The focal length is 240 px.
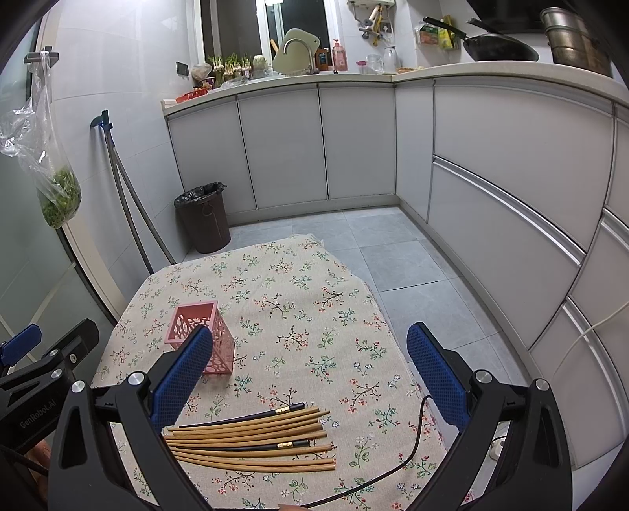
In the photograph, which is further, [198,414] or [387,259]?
[387,259]

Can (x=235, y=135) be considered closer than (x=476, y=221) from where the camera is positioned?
No

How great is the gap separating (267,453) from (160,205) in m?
1.101

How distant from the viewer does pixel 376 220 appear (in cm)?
127.1

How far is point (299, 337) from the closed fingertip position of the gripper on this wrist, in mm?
288

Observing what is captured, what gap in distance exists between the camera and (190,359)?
86 mm

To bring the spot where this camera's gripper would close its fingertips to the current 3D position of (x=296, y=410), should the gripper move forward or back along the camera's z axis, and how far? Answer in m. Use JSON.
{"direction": "forward", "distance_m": 0.159}

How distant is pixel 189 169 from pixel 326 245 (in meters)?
0.854

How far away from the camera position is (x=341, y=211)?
1.384 m

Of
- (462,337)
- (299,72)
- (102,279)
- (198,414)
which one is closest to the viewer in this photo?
(198,414)

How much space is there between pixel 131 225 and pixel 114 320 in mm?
338

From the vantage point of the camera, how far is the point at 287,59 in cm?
111.5

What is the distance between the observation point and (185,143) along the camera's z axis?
1.061 metres

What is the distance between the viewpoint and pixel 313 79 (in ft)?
3.068

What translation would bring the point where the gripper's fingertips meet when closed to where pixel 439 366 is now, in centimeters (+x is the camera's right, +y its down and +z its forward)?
(4.9, 0.5, -5.1)

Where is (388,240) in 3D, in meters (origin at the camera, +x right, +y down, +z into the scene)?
(0.369, -0.090, 1.102)

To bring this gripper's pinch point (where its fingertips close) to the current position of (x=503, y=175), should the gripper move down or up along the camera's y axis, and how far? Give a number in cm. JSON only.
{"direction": "up", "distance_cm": 27.2}

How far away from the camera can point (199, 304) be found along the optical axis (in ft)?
1.130

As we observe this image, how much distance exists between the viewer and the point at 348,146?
1.161 metres

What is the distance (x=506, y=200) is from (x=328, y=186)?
0.943 m

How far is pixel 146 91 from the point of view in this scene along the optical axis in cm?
72.8

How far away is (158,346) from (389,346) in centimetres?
42.9

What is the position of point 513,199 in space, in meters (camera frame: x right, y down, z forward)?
(0.545, -0.163, 0.463)

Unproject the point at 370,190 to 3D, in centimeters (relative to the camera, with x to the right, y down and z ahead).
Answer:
(34.4, -39.8, 132.1)

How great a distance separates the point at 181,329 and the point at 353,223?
3.511 ft

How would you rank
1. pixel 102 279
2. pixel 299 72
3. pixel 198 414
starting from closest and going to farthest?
pixel 198 414 → pixel 102 279 → pixel 299 72

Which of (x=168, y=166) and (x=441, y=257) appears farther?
(x=168, y=166)
